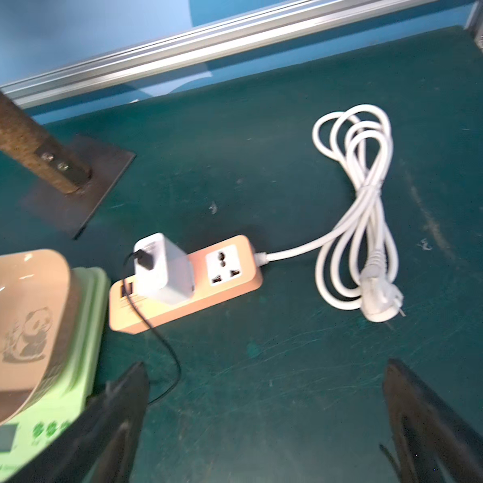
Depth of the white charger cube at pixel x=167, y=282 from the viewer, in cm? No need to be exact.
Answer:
23 centimeters
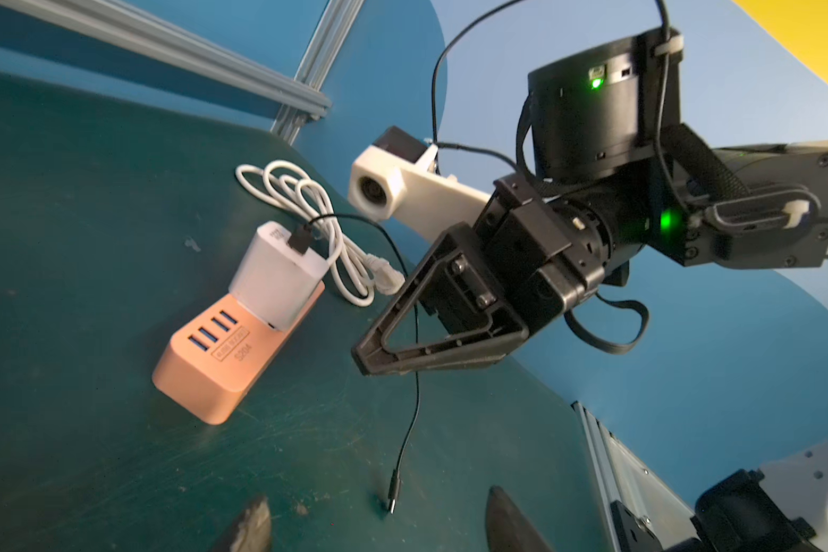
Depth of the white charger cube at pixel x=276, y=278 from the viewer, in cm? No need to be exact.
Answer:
23 centimeters
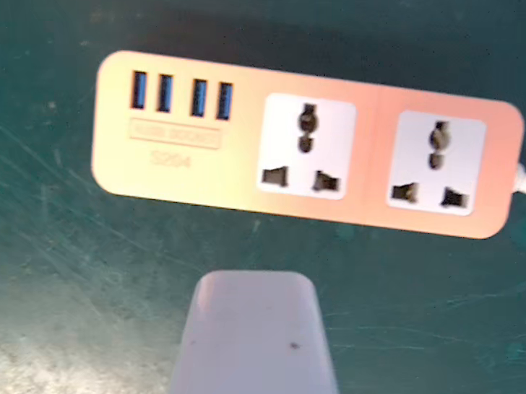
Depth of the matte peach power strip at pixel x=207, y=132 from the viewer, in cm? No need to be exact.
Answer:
18 centimeters
